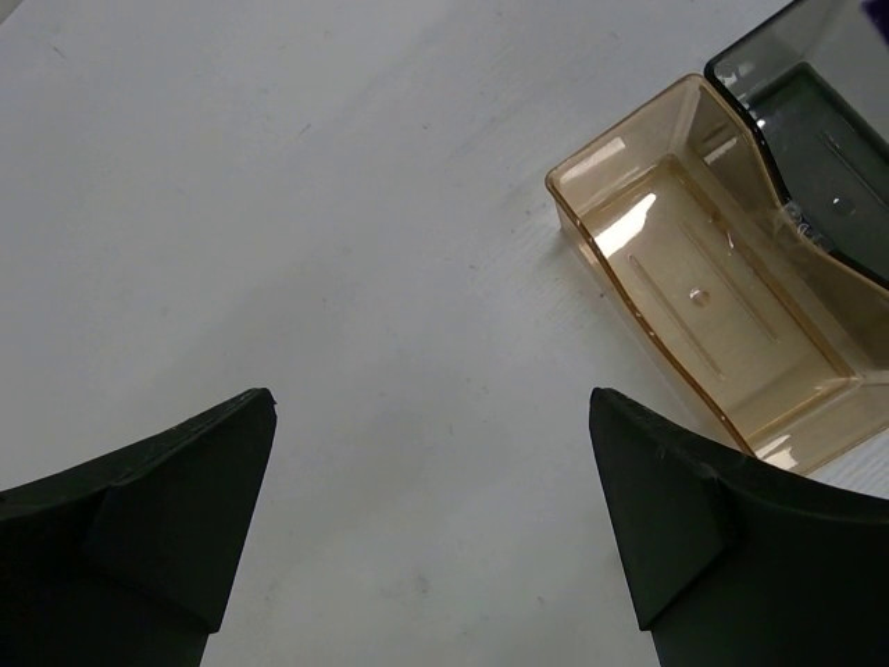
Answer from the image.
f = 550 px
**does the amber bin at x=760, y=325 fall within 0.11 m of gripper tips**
no

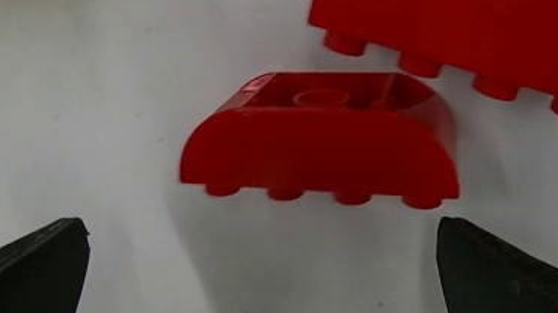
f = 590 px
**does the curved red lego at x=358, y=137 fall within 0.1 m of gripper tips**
yes

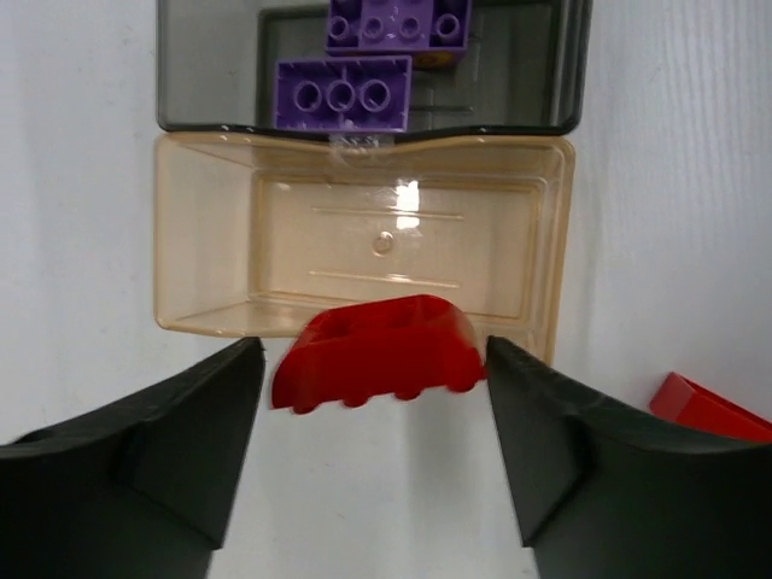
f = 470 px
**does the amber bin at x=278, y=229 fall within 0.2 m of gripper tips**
yes

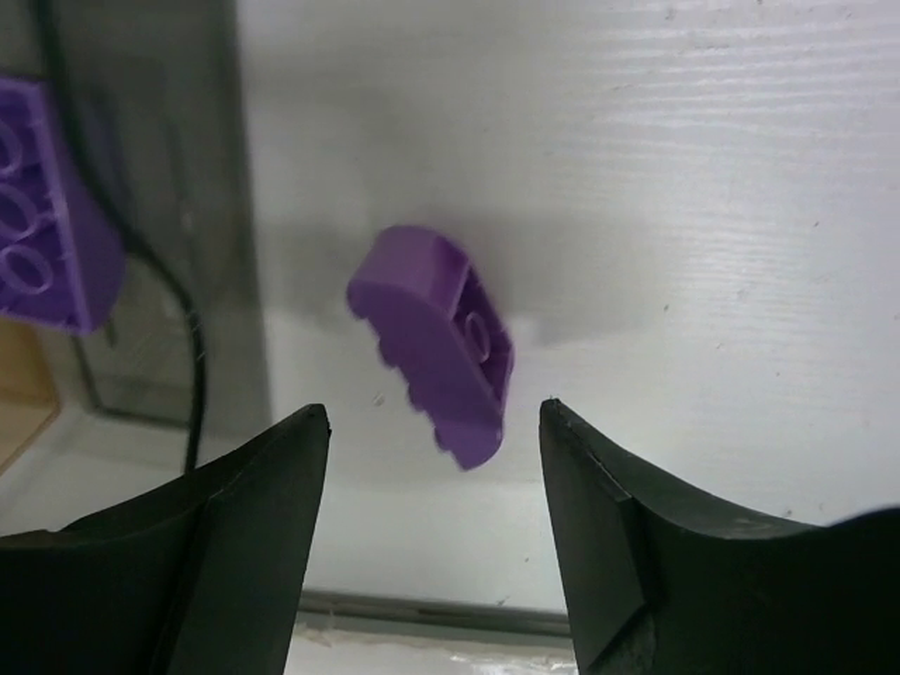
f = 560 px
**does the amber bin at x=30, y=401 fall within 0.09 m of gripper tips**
no

